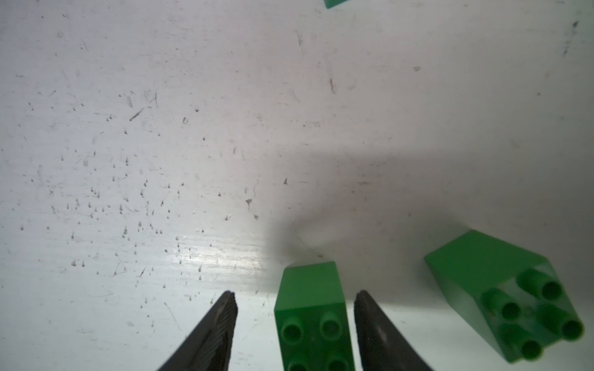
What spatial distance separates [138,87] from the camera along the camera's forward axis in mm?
127

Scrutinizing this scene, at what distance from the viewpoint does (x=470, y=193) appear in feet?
0.390

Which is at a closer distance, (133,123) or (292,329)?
(292,329)

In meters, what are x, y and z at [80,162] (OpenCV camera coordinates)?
(-0.137, -0.012, 0.133)

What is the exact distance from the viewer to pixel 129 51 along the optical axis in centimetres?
12.6

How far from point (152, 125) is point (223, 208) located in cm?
6.4

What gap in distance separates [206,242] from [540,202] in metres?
0.196

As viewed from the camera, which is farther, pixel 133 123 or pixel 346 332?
pixel 133 123

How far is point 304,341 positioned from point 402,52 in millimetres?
143

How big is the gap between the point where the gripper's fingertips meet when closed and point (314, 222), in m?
0.043

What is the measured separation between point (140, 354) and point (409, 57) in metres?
0.241

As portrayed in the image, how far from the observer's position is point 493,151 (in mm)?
116

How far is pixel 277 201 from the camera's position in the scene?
0.126 meters

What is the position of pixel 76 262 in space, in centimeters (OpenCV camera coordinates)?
(-14.5, 4.9, 13.8)

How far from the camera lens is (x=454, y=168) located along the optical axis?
0.119 m

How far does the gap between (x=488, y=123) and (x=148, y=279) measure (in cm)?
22.2

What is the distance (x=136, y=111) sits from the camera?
0.421 feet

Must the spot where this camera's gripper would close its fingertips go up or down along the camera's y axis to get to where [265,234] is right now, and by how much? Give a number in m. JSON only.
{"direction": "up", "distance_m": 0.021}

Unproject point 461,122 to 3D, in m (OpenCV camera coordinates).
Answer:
(0.093, -0.032, 0.117)

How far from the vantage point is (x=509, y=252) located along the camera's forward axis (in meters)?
0.095

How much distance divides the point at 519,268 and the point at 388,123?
8.3 centimetres

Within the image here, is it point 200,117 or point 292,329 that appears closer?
point 292,329

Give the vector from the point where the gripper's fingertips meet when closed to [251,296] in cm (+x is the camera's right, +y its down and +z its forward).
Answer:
(-2.9, 1.6, 3.7)

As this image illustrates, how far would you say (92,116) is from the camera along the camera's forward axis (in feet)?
0.428

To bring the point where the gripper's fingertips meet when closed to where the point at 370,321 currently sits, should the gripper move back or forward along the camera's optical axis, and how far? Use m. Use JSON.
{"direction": "back", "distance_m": 0.018}
